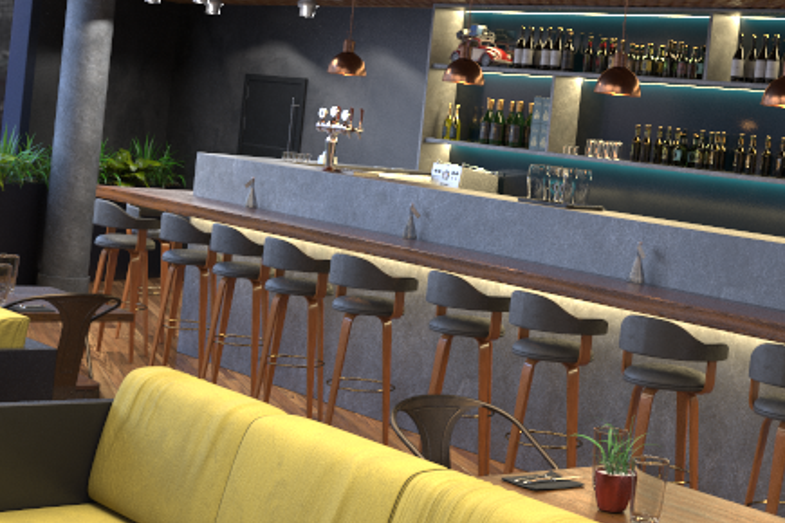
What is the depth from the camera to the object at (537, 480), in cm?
471.5
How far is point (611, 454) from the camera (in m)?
4.629
